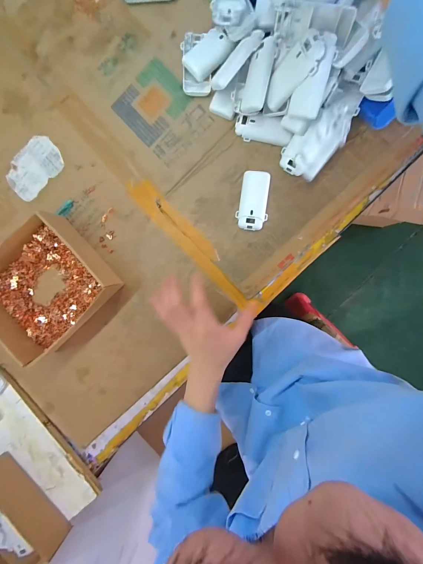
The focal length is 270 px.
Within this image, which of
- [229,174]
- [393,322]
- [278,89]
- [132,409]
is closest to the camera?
[278,89]

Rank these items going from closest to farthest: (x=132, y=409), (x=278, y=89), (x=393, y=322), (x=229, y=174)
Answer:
(x=278, y=89), (x=229, y=174), (x=132, y=409), (x=393, y=322)

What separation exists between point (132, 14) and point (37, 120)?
9.74 inches

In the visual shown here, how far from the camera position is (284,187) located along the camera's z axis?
17.31 inches

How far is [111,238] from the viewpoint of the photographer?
48.6cm

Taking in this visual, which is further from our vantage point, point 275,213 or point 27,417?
point 27,417

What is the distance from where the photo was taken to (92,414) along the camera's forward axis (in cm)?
52.7

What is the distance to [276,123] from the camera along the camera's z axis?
419mm

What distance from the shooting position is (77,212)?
49.2 cm

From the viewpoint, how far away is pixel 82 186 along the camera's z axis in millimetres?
488

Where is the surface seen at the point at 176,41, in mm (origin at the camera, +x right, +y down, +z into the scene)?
(-57, -395, 435)

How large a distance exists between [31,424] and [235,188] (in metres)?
0.592

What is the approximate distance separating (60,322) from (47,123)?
36.7 centimetres

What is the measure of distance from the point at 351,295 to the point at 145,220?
0.949 meters

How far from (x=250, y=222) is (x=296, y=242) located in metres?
0.083

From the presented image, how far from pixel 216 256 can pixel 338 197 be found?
220mm

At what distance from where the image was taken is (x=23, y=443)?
51.8 cm

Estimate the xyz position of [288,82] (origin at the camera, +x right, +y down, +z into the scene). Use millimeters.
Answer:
(107, -277, 368)

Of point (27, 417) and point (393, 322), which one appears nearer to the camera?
point (27, 417)

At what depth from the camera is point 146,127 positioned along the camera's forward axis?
0.458 m

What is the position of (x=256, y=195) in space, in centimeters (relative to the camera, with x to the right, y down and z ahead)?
(7.4, -14.2, 43.8)

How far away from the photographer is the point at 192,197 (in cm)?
46.2
